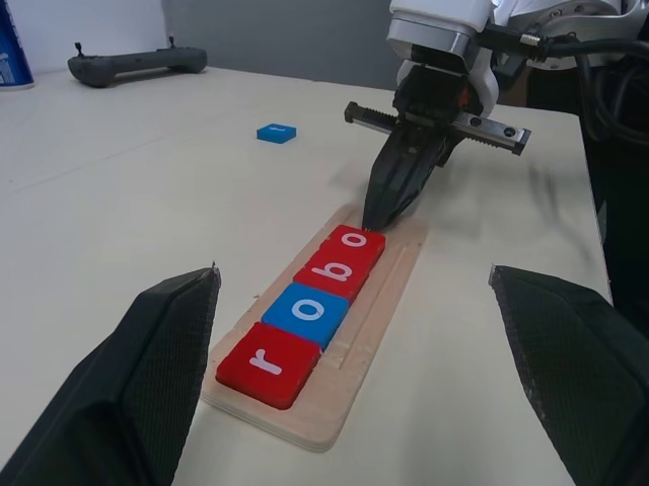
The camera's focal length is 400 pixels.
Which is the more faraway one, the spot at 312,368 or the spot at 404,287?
the spot at 404,287

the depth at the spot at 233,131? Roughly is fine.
approximately 422 mm

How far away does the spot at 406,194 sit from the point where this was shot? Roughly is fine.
approximately 238 mm

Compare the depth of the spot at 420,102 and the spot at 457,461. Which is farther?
the spot at 420,102

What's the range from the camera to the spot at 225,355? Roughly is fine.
approximately 161 mm

